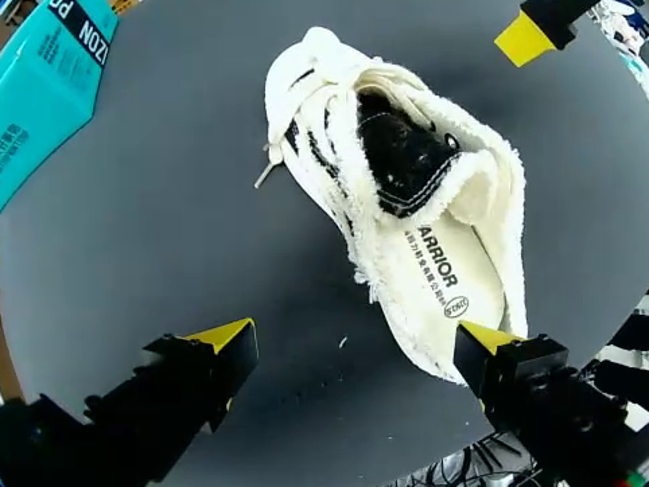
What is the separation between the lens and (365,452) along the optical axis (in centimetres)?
17.4

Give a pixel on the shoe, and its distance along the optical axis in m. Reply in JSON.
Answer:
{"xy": [396, 203], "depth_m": 0.102}

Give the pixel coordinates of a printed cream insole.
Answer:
[445, 279]

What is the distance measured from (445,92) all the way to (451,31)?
0.314ft

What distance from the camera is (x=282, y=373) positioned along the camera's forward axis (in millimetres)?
186

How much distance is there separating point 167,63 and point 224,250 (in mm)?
226

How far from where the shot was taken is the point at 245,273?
19.7cm

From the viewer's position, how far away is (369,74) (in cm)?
11.6

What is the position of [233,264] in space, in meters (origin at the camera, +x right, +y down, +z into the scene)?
(-0.066, 0.015, 0.198)

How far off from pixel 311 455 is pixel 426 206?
0.20m

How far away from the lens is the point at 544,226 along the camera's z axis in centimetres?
18.5

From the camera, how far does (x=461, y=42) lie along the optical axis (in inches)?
8.38

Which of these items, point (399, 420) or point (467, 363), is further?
point (399, 420)

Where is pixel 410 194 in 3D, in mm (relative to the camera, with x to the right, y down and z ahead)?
(30, -18, 97)

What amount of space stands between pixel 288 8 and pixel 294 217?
0.783 ft

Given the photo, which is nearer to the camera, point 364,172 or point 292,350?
point 364,172

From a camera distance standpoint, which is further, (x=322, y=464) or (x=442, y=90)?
(x=442, y=90)

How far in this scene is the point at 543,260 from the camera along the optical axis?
7.17 inches

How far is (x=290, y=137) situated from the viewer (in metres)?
0.16
